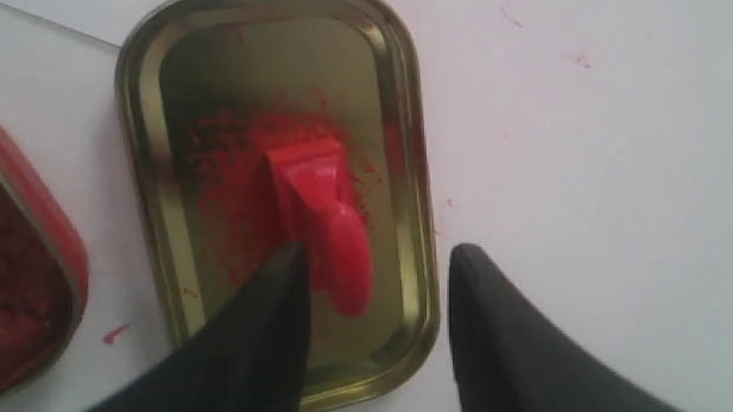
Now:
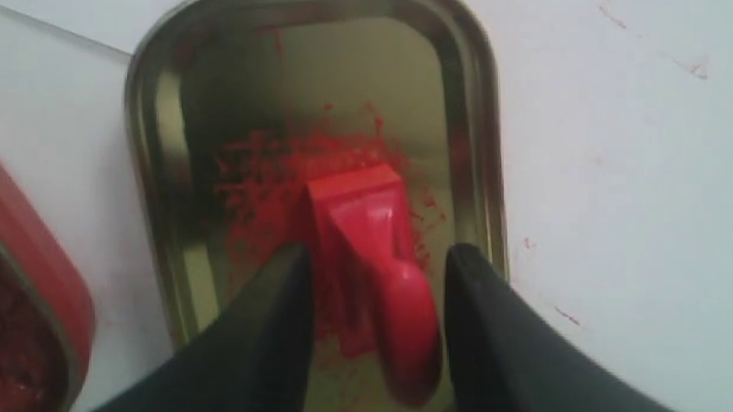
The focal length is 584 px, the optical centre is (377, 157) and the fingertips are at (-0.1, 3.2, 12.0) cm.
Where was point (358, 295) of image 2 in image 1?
[309, 240]
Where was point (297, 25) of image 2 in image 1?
[256, 23]
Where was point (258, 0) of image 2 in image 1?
[224, 3]
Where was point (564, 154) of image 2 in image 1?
[477, 130]
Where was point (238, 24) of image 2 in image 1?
[208, 22]
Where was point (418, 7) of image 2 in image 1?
[354, 10]
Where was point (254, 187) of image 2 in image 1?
[222, 155]
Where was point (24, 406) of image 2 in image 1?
[31, 335]
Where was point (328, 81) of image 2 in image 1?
[282, 69]
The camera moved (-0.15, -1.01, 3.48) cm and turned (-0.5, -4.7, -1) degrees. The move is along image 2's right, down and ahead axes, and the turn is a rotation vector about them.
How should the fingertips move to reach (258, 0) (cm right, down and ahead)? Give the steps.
Same point in image 1: (224, 3)
Lens distortion: small
With the camera's turn undone = (224, 3) rotated by (0.5, 4.7, 1) degrees = (277, -2)
Disparity in x = 277 - 258 = 19 px
Pixels from centre = 277 - 377 = -100 px
Depth = (focal length × move right - pixels from centre × move ahead) / disparity = (584 × (-0.15) - (-100) × 3.48) / 19 = (-87.6 - (-348)) / 19 = 260.4 / 19 = 13.7 cm
Right of the camera = (x - centre x) × depth / focal length = (258 - 377) × 13.7 / 584 = -2.8 cm
Down from the camera = (y - centre y) × depth / focal length = (0 - 157) × 13.7 / 584 = -3.7 cm
Offset = (right, down, depth) - fingertips = (-2.8, -3.7, 13.7) - (-0.1, 3.2, 12.0) = (-2.7, -6.9, 1.7) cm
Between the fingers? no
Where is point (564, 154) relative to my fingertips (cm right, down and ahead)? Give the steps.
Same point in image 1: (477, 130)
Lens distortion: small
With the camera's turn undone = (477, 130) rotated by (0.5, 4.7, 1) degrees = (528, 127)
Disparity in x = 528 - 564 = -36 px
Pixels from centre = 528 - 377 = 151 px
Depth = (focal length × move right - pixels from centre × move ahead) / disparity = (584 × (-0.15) - 151 × 3.48) / (-36) = (-87.6 - 525.48) / (-36) = -613.08 / (-36) = 17.0 cm
Right of the camera = (x - centre x) × depth / focal length = (564 - 377) × 17.0 / 584 = 5.4 cm
Down from the camera = (y - centre y) × depth / focal length = (154 - 157) × 17.0 / 584 = -0.1 cm
Offset = (right, down, depth) - fingertips = (5.4, -0.1, 17.0) - (-0.1, 3.2, 12.0) = (5.5, -3.3, 5.0) cm
Between the fingers? no
